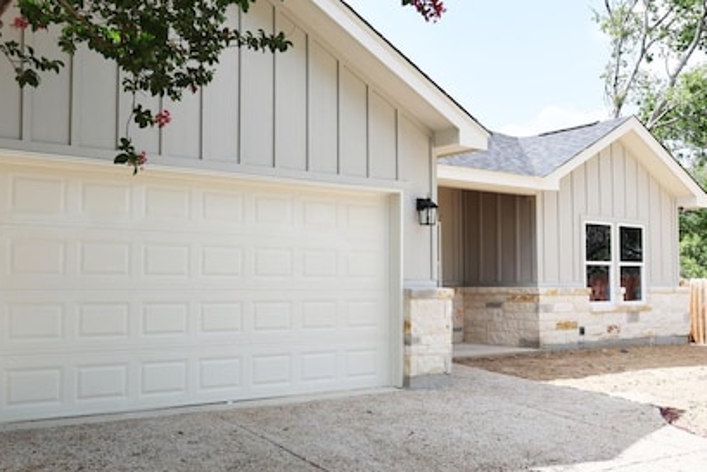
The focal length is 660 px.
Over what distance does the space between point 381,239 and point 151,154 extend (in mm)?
2958

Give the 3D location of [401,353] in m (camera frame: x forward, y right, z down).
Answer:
(7.78, 0.55, 1.37)

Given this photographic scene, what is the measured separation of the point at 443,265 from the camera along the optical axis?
13.5 metres

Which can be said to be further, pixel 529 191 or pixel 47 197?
pixel 529 191

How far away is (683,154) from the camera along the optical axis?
25295 mm

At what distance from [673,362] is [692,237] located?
14585 millimetres

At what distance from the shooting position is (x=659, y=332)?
556 inches

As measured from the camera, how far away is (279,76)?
701 cm

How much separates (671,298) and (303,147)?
10477mm

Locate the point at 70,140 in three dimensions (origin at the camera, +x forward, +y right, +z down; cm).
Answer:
(566, -252, -84)

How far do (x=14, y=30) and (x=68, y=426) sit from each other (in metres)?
3.43

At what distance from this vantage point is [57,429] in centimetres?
528

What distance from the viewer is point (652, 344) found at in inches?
548

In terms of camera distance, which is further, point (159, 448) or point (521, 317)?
point (521, 317)

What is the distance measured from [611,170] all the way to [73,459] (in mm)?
11796

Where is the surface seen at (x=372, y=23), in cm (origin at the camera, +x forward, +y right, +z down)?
(718, 19, -229)

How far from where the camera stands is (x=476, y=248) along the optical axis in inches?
538

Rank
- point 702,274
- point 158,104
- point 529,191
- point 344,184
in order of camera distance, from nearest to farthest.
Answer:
point 158,104
point 344,184
point 529,191
point 702,274

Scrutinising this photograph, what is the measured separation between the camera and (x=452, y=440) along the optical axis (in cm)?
554

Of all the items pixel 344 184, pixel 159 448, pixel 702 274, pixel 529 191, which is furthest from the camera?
pixel 702 274

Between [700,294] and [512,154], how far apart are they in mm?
5627

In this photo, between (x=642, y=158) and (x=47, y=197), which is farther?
(x=642, y=158)

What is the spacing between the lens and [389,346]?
25.7 feet
